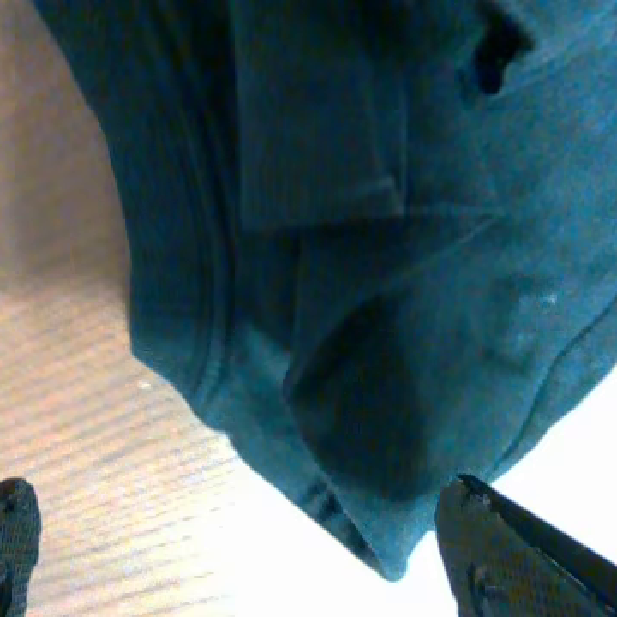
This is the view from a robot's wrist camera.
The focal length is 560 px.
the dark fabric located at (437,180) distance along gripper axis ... 1.9 inches
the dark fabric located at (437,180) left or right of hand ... right
